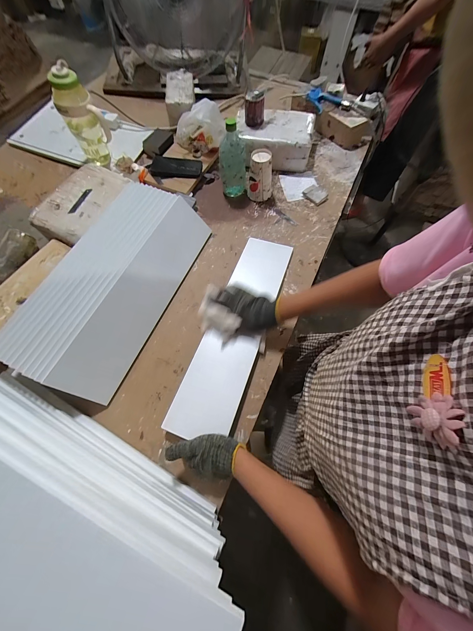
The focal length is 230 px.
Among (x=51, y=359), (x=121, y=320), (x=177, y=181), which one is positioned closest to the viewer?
(x=51, y=359)

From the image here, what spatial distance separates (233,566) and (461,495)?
1.244m

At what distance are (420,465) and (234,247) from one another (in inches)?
25.02

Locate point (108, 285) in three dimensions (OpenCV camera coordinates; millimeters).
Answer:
(-296, -70, 539)

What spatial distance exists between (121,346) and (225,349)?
24.8cm

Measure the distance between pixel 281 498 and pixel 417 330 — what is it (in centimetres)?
33.0

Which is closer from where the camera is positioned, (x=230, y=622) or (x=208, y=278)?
(x=230, y=622)

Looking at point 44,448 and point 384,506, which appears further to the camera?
point 44,448

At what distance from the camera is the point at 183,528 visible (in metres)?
0.346

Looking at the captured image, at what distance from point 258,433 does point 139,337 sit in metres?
0.872

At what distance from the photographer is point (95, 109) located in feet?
2.291

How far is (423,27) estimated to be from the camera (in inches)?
41.20

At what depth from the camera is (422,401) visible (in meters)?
0.178

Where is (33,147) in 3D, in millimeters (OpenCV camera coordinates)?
(-748, -617, 859)

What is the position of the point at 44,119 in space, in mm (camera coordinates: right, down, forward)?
(-719, -731, 872)

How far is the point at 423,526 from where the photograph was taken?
0.160 m

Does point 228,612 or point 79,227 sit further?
point 79,227

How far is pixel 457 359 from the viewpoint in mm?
169

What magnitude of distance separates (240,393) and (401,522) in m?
0.365

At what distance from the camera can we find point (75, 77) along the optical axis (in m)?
0.662

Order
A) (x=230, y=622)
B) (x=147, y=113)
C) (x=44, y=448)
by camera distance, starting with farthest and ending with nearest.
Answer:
(x=147, y=113), (x=44, y=448), (x=230, y=622)

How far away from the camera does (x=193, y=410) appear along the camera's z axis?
1.607ft

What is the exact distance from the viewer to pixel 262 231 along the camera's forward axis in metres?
0.728
